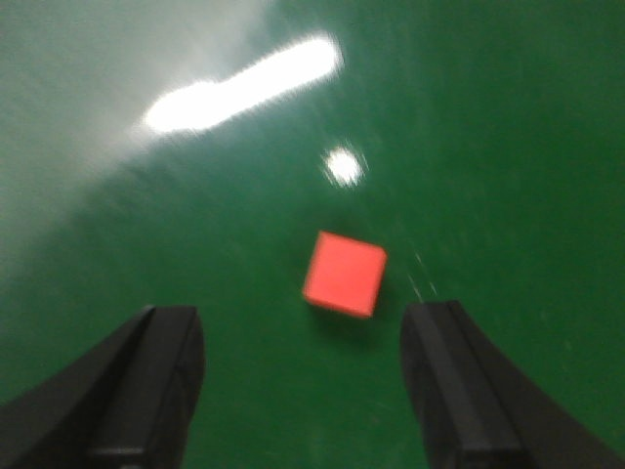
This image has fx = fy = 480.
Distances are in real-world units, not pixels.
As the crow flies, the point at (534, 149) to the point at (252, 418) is 23.4 cm.
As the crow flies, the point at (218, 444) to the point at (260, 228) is 12.1 cm.
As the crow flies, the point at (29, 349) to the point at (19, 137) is 13.3 cm.
